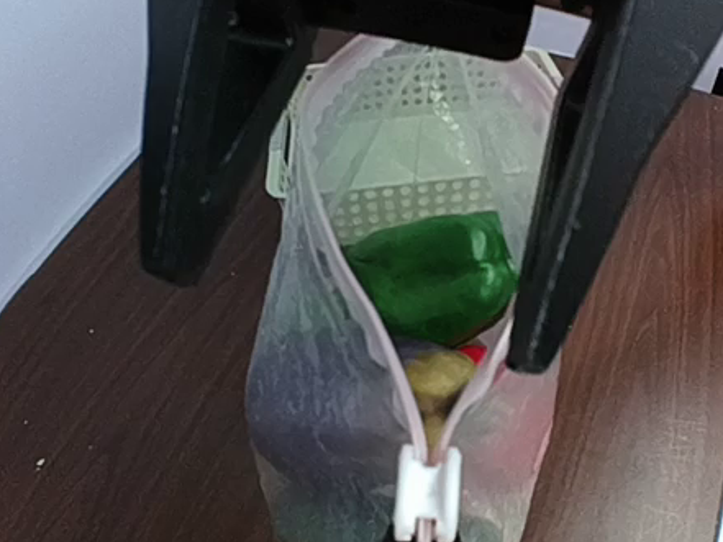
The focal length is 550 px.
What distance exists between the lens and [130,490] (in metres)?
0.395

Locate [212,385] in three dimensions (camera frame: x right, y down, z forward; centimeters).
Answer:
(-12.6, 9.6, 44.6)

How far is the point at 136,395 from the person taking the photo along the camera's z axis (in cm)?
44.9

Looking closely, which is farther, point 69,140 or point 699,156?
point 69,140

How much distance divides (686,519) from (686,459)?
4.8cm

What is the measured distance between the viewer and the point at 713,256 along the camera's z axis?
1.507ft

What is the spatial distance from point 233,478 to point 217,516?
0.106ft

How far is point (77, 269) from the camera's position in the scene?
55.2 centimetres

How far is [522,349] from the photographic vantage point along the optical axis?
0.248 ft

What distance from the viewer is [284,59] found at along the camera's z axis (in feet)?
0.364

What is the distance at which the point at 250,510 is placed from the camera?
377 mm

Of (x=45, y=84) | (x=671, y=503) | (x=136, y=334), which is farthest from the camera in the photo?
(x=45, y=84)

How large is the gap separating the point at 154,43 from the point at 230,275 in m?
0.454

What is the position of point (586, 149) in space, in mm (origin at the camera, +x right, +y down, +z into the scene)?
(30, -16, 68)

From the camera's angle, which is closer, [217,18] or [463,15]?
[217,18]

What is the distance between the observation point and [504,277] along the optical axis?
0.763ft

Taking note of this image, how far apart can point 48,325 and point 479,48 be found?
1.762 ft

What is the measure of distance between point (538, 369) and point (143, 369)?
45.3 cm

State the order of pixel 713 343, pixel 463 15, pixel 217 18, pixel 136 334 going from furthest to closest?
1. pixel 136 334
2. pixel 713 343
3. pixel 463 15
4. pixel 217 18

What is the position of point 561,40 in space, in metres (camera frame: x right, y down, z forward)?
(0.284, -0.335, 0.711)

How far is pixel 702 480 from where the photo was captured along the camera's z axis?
33.7cm

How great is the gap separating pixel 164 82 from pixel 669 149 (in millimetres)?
627

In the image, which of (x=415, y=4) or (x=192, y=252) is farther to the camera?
(x=415, y=4)
